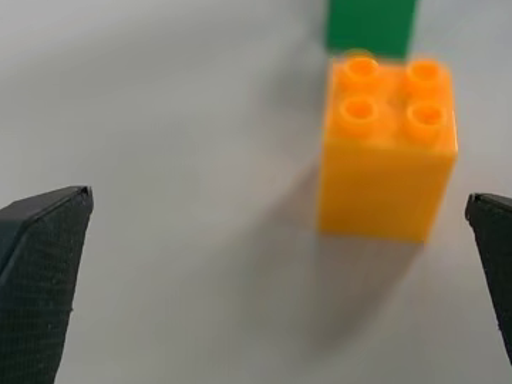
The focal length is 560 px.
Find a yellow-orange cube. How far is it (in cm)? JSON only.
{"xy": [388, 157], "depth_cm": 13.7}
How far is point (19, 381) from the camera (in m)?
0.069
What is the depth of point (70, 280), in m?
0.092
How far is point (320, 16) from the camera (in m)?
0.230
